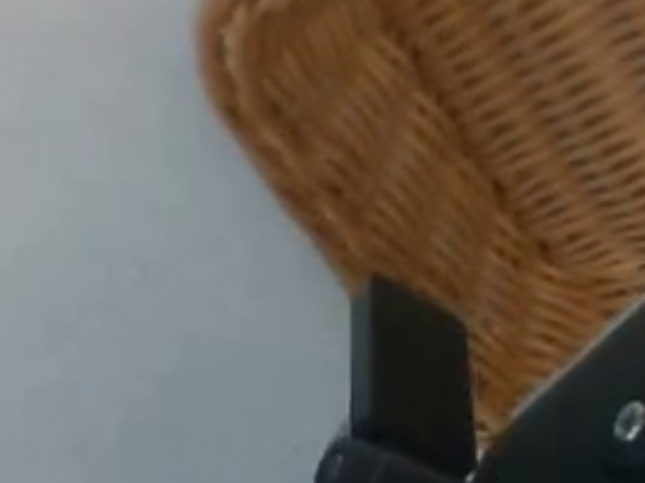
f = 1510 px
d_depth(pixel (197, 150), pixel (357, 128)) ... 6.6 cm
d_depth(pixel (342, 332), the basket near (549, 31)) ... 9.7 cm
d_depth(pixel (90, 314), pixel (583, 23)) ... 11.4 cm
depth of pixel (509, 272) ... 43.1 cm
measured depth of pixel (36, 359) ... 52.1 cm
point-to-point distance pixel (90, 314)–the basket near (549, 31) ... 19.2 cm
